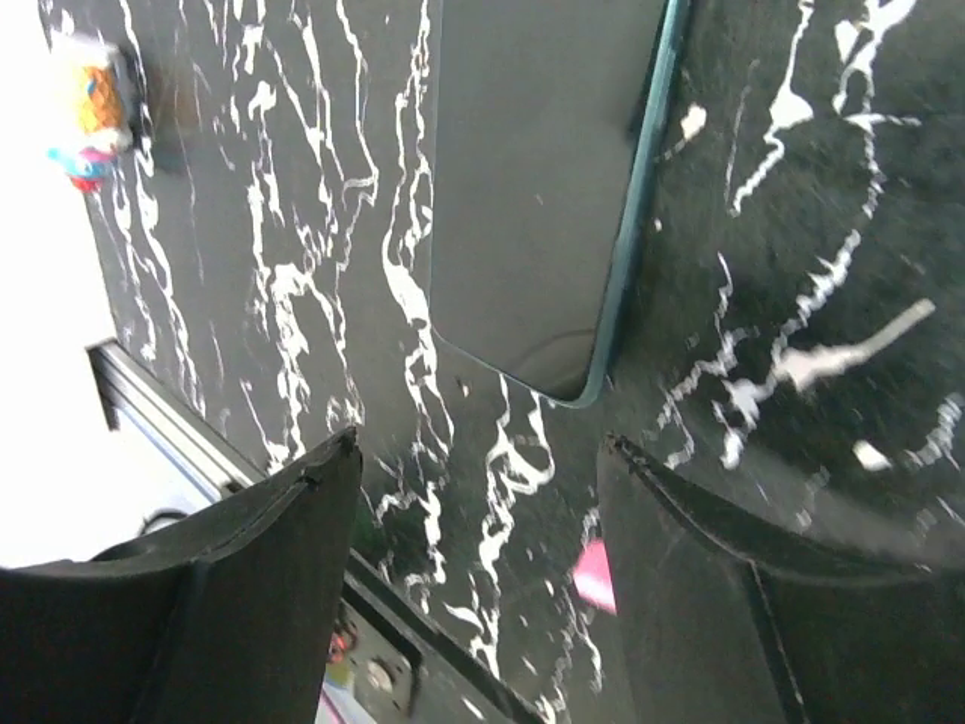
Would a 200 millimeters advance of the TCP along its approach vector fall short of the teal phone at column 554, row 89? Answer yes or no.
no
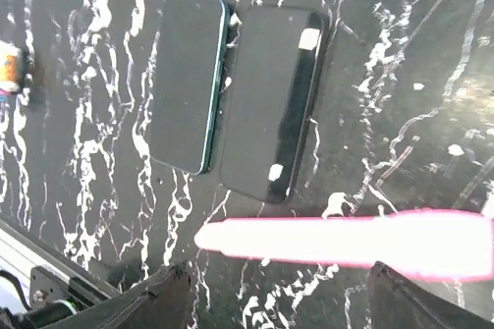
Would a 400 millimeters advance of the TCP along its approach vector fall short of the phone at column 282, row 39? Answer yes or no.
no
